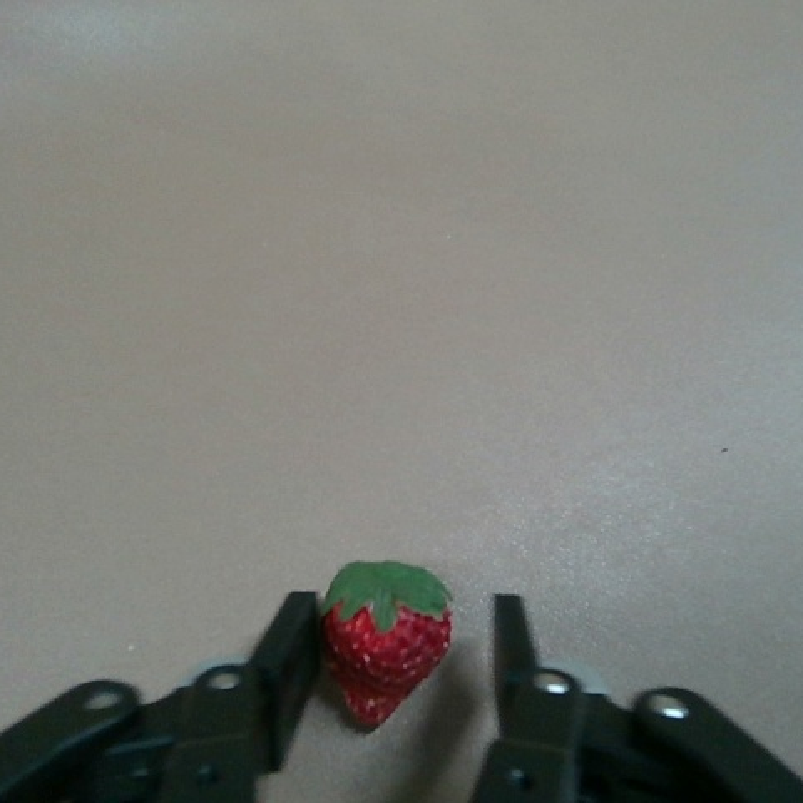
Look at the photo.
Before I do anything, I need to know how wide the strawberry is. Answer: 28 millimeters.
